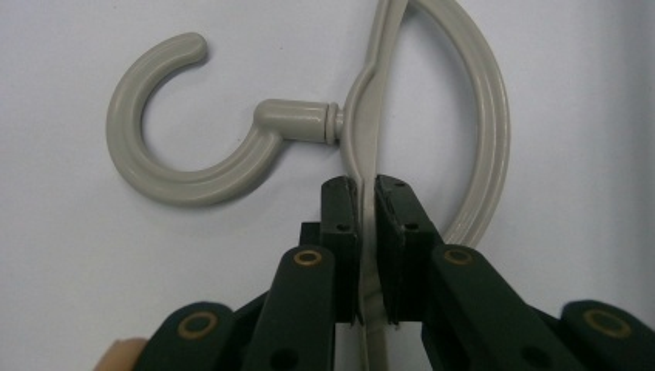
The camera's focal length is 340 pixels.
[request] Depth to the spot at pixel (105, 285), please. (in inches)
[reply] 4.2
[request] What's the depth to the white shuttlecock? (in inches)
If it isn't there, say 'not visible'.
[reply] not visible
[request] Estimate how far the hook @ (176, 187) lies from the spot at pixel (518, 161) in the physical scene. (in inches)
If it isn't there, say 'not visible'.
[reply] 4.5
